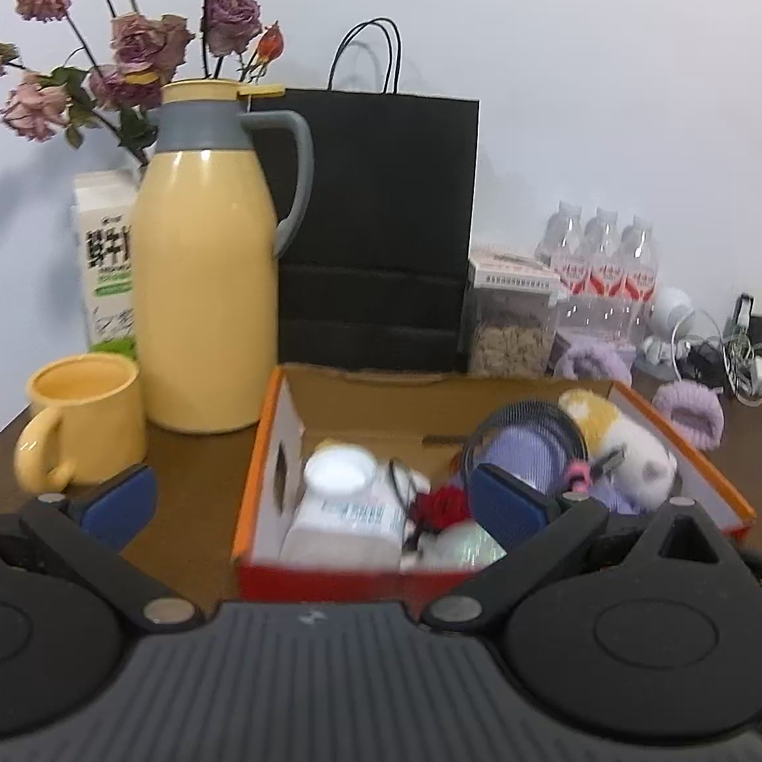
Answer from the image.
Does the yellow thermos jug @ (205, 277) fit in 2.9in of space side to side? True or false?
false
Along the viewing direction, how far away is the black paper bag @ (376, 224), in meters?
0.51m
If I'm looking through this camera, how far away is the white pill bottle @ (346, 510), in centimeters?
26cm
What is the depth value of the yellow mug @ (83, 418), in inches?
13in
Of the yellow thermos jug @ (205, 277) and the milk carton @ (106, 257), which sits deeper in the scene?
the milk carton
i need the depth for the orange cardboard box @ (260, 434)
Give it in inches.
12in
